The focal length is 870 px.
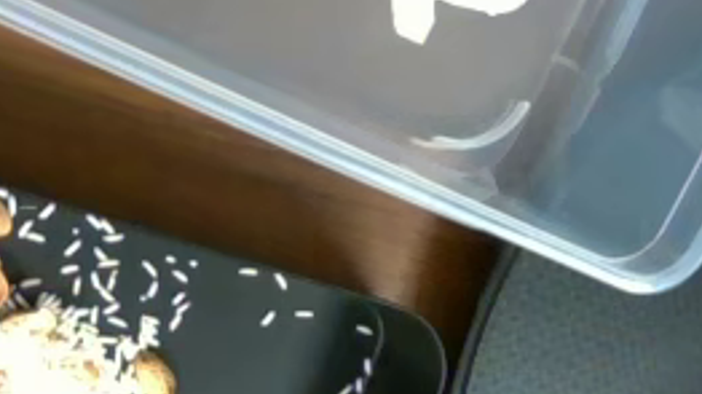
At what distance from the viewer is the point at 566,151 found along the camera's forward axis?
1.049 feet

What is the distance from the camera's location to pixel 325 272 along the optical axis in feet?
1.075

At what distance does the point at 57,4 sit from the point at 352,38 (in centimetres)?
10.0

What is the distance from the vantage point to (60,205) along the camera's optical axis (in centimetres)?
29.2

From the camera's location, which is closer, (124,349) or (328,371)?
(124,349)

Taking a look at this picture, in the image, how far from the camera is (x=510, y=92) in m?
0.327

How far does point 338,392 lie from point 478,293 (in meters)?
0.067

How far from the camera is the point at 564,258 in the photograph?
23.5 centimetres

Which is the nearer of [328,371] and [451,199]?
[451,199]

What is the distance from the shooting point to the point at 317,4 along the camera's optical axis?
0.306m

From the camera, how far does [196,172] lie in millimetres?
309

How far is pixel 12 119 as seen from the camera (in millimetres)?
290

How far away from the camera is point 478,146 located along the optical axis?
326mm

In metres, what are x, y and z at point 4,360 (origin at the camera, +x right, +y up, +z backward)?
(-0.119, -0.056, -0.291)

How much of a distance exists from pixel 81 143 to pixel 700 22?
20.7cm

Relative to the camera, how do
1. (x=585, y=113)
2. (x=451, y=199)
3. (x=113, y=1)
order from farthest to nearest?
(x=585, y=113), (x=113, y=1), (x=451, y=199)

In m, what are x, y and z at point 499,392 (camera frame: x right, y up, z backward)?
(0.060, -0.080, -0.352)

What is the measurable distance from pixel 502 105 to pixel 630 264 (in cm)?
10.2

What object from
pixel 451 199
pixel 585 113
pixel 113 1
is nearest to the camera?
pixel 451 199

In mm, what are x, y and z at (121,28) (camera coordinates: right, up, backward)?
(-77, 56, -291)

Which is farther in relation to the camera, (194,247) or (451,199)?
(194,247)

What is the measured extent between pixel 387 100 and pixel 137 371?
0.133 meters

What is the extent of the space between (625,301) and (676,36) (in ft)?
0.382
